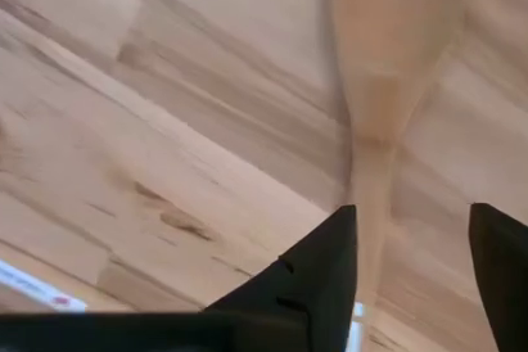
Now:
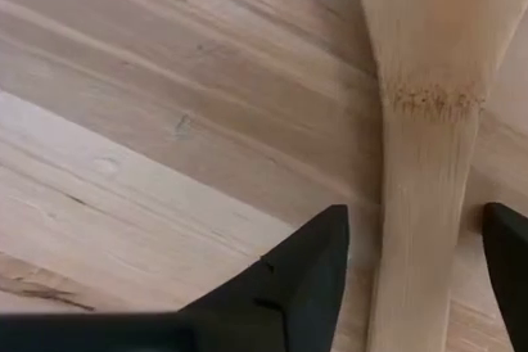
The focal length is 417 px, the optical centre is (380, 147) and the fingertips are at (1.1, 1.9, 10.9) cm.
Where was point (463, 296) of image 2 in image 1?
[397, 252]
